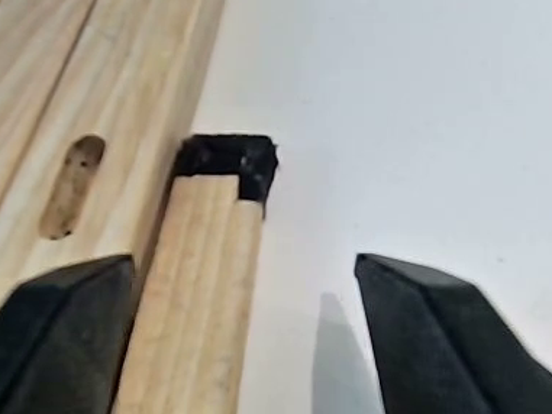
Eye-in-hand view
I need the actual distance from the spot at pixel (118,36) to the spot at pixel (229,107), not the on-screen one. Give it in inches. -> They're about 1.6 in apart.
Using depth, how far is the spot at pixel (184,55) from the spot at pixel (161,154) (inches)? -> roughly 1.4 in
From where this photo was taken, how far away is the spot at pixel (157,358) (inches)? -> 3.6 in from the camera.
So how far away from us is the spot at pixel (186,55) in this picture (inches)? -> Roughly 5.4 in from the viewpoint.
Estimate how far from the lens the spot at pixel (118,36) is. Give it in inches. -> Estimated at 5.6 in.
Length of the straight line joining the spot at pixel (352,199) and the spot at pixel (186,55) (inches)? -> The distance is about 2.6 in.
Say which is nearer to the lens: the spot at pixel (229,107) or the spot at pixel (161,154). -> The spot at pixel (161,154), it seems.
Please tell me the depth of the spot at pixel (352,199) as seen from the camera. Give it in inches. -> It's roughly 5.0 in from the lens.
